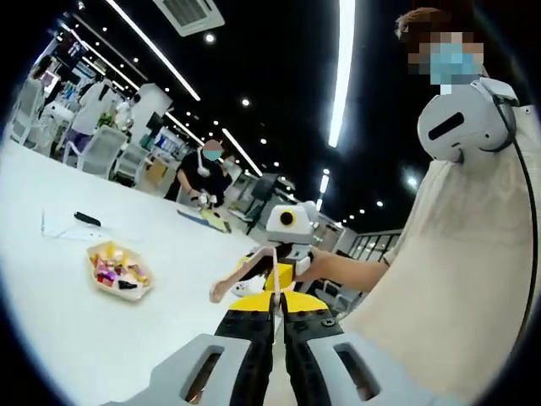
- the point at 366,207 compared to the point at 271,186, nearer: the point at 271,186
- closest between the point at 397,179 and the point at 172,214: the point at 172,214
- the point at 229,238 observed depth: 1.43 m
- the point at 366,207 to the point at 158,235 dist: 5.24 m
